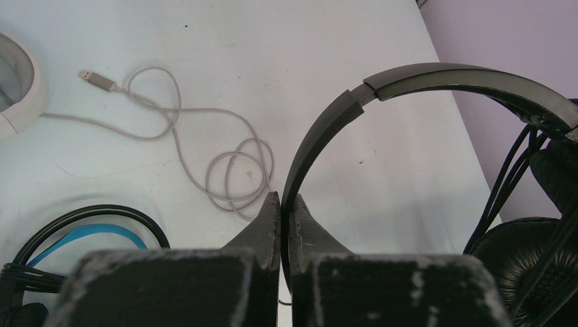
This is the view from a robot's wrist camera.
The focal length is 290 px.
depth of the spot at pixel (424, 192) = 65.3 cm
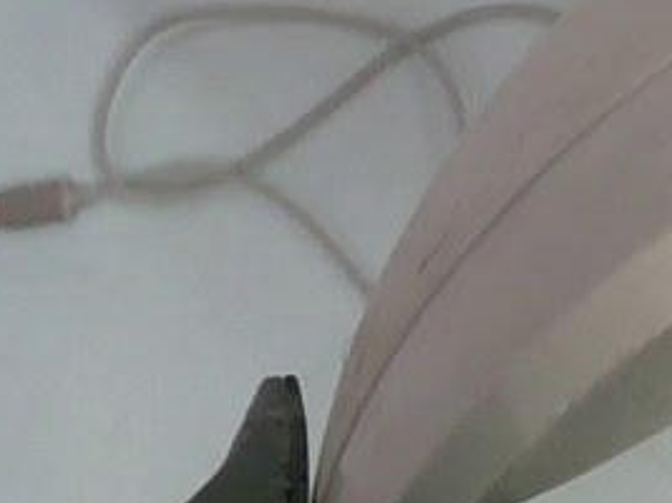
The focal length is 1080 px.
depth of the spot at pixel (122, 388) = 46.8 cm
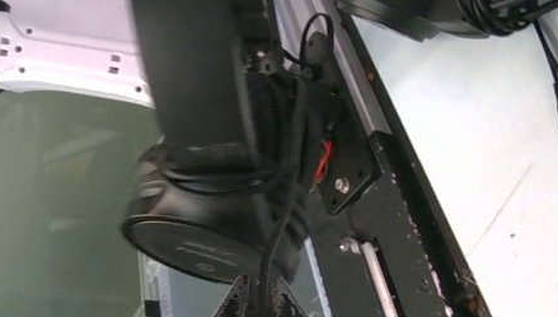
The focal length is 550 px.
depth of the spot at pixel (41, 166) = 143.0 cm
